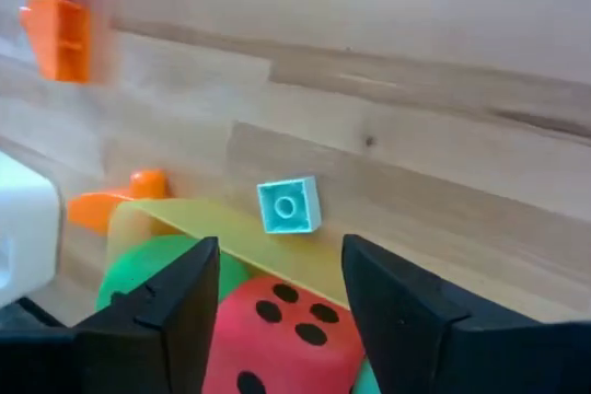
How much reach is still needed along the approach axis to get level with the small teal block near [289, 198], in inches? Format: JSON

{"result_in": 4.2}

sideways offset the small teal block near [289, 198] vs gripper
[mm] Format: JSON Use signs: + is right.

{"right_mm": 10}

